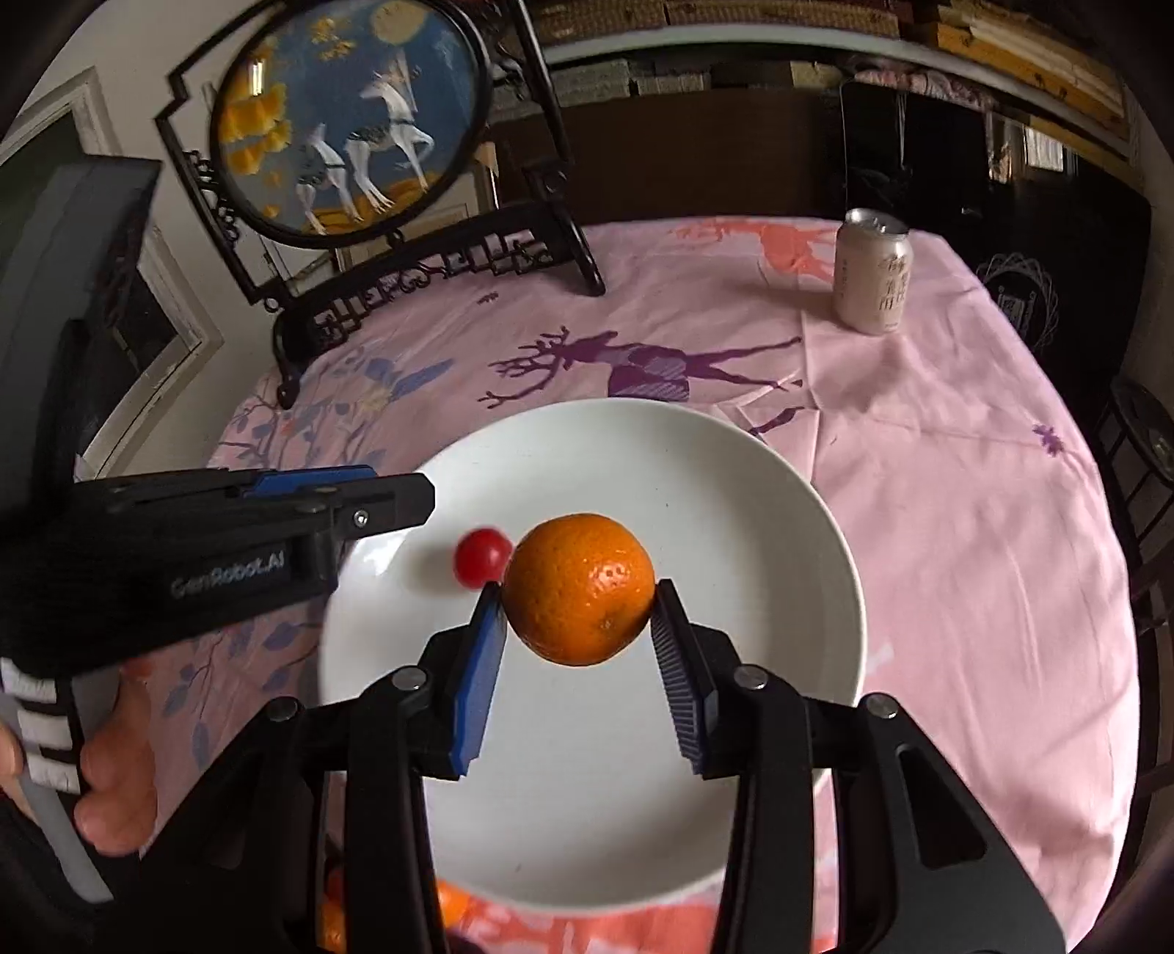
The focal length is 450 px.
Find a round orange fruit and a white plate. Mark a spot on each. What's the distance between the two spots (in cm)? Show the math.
Round orange fruit: at (580, 581), depth ~ 10.5 cm
White plate: at (580, 809), depth ~ 15.1 cm
Gap in the image plane ~ 11.3 cm
Depth gap = 15.1 - 10.5 = 4.6 cm
Distance = sqrt(gap in the image plane**2 + depth gap**2) = sqrt(11.3**2 + 4.6**2) = 12.2 cm
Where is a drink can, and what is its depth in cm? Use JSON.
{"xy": [874, 253], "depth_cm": 24.5}
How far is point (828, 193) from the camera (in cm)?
74.2
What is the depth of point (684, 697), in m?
0.078
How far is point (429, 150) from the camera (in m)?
0.339
